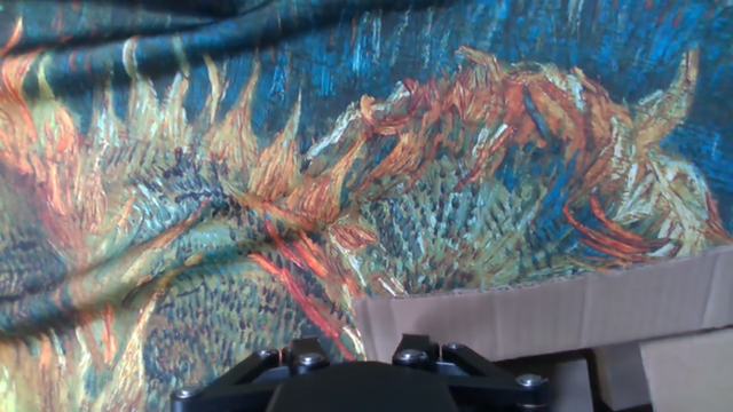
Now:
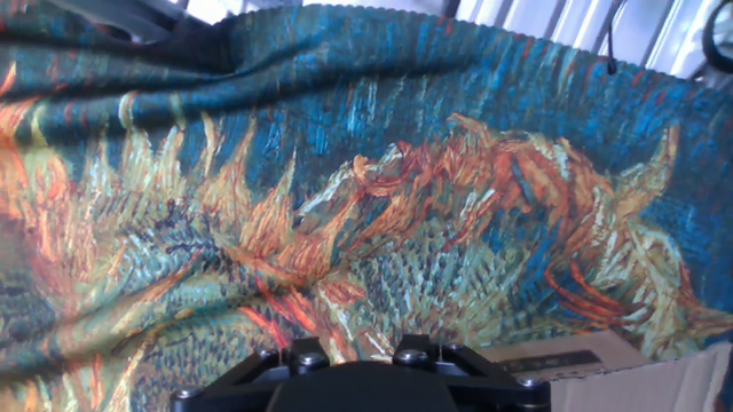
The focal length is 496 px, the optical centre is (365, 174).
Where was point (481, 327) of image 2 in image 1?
[498, 269]
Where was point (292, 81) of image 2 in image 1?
[293, 17]
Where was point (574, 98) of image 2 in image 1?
[586, 25]
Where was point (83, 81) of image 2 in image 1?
[87, 33]
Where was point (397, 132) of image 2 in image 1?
[404, 69]
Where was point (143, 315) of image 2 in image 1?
[153, 262]
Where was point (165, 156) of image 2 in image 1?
[171, 104]
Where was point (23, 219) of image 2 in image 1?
[33, 173]
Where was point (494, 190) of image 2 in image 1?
[506, 125]
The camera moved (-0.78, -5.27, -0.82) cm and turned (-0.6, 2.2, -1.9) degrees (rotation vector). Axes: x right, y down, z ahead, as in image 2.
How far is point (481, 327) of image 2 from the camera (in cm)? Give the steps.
Match in image 1: (498, 269)
Lens distortion: small
Corrected for the turn = (498, 269) rotated by (0.6, -2.2, 1.9) degrees = (474, 267)
Shift in y = 267 - 327 = -60 px
Pixels from centre = 267 - 174 = 93 px
Depth = (focal length * move down - pixels from centre * move ahead) / shift = (496 * (-5.27) - 93 * (-0.82)) / (-60) = (-2613.92 - (-76.26)) / (-60) = -2537.66 / (-60) = 42.3 cm
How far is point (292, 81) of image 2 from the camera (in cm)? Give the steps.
Match in image 1: (293, 17)
Lens distortion: small
Corrected for the turn = (293, 17) rotated by (0.6, -2.2, 1.9) degrees = (279, 8)
Shift in y = 8 - 81 = -73 px
Pixels from centre = 8 - 174 = -166 px
Depth = (focal length * move down - pixels from centre * move ahead) / shift = (496 * (-5.27) - (-166) * (-0.82)) / (-73) = (-2613.92 - 136.12) / (-73) = -2750.04 / (-73) = 37.7 cm
